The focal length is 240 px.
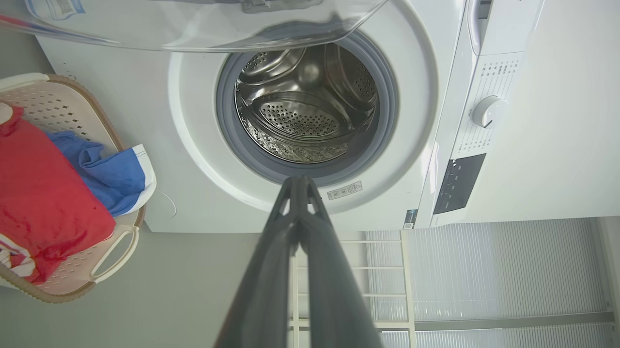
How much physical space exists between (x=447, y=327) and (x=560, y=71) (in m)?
2.18

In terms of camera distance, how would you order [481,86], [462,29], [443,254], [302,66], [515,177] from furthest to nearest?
1. [443,254]
2. [302,66]
3. [515,177]
4. [481,86]
5. [462,29]

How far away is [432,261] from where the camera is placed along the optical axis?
6.309 feet

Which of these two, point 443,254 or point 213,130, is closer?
point 213,130

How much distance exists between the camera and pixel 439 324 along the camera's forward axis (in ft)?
6.15

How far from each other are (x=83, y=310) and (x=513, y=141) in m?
0.98

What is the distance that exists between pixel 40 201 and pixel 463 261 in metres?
2.36

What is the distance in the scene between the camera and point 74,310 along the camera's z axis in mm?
454

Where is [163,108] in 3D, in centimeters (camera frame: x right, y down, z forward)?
(-26.9, -10.9, 44.0)

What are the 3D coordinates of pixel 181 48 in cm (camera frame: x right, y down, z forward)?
(-21.0, -19.8, 39.2)

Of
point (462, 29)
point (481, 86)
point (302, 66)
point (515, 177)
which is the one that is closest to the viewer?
point (462, 29)

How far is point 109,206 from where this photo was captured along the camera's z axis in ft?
1.35

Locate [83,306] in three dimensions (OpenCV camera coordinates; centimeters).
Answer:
(-47.3, 29.6, 47.4)

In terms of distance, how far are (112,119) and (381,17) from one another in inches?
20.72

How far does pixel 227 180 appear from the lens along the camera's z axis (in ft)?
1.80

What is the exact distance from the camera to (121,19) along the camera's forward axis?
36.1 cm

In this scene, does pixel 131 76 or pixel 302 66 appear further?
pixel 302 66

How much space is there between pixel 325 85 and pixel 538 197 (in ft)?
2.22

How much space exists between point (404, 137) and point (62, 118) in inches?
23.88

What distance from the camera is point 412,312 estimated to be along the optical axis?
6.019 ft

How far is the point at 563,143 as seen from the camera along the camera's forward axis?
19.42 inches

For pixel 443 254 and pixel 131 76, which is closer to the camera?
pixel 131 76

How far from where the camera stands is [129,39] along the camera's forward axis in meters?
0.38
